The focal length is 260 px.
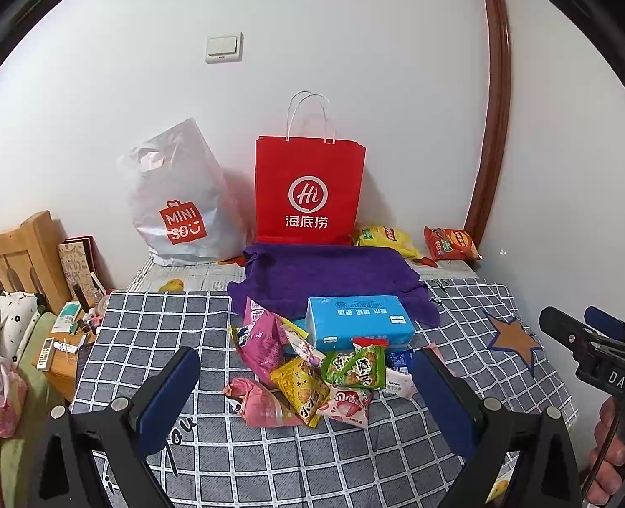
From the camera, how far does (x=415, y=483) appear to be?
0.193 m

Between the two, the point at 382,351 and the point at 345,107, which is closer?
the point at 382,351

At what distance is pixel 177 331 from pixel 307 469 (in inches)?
11.60

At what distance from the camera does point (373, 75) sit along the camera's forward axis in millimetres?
535

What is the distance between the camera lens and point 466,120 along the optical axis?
2.005 feet

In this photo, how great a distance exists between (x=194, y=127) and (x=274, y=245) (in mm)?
315

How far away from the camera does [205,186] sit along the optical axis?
458mm

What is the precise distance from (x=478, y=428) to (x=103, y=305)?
0.822 m

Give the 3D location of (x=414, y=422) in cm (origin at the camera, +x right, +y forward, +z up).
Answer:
(13.7, 26.5, -21.8)

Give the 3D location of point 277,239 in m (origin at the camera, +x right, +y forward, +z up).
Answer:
(-0.082, 0.596, 0.035)

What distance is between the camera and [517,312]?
1.760 ft

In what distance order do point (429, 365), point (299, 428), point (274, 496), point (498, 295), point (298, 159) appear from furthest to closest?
point (498, 295)
point (298, 159)
point (299, 428)
point (274, 496)
point (429, 365)

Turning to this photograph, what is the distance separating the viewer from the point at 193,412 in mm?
252

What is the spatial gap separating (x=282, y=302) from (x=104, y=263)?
2.291ft

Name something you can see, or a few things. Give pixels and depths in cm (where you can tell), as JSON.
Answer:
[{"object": "grey checked cloth", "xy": [176, 320], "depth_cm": 39.0}, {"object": "purple towel", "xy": [331, 278], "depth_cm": 54.5}, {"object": "white plastic bag", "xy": [180, 207], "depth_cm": 46.9}, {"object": "blue tissue pack", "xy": [360, 322], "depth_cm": 35.7}, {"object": "red paper bag", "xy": [309, 191], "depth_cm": 54.7}, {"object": "cluttered bedside stand", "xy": [63, 341]}]

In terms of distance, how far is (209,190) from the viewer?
46.6 centimetres

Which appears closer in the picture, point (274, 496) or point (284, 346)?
point (274, 496)

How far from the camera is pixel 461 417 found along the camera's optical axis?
0.059 meters
